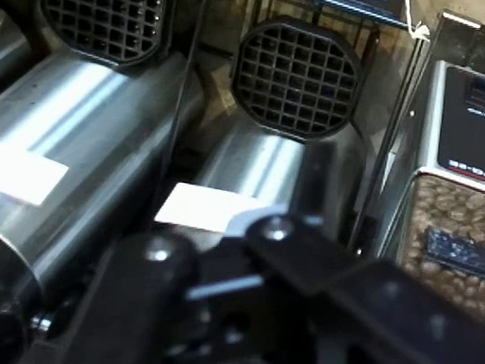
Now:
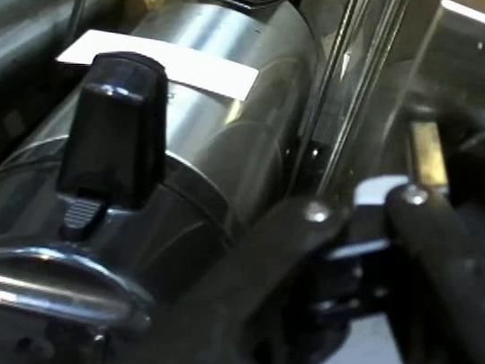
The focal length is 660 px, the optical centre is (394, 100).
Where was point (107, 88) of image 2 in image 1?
hidden
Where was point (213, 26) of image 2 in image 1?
[274, 159]
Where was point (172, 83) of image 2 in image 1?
hidden
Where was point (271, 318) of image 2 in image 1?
on the gripper
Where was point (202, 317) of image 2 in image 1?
on the gripper
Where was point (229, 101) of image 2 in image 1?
hidden
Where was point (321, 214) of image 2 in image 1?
on the gripper
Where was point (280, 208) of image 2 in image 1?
on the gripper
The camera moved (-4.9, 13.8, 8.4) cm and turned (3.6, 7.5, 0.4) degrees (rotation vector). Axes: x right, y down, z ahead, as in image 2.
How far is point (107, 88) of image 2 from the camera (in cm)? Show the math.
In image 1: hidden, so can't triangulate
Depth: about 25.2 cm
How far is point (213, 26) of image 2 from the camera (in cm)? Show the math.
In image 1: (274, 159)
Lens distortion: small
Corrected for the turn = (274, 159) rotated by (-3.6, -7.5, -0.4) degrees = (181, 205)
Parallax in y = 205 - 26 = 179 px
Pixels from centre = 205 - 100 = 105 px
Depth = (focal length * move down - pixels from centre * move ahead) / parallax = (660 * 13.8 - 105 * 8.4) / 179 = (9108 - 882) / 179 = 8226 / 179 = 46.0 cm
